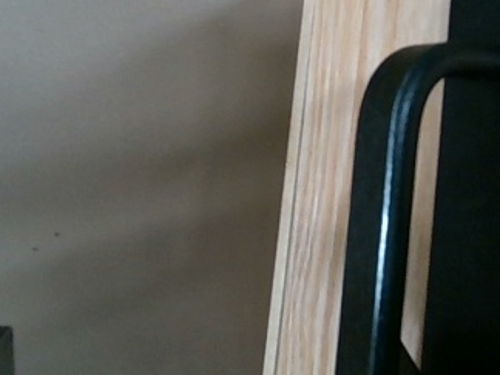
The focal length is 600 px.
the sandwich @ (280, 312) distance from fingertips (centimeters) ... sandwich not visible
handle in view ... 1
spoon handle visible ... 0
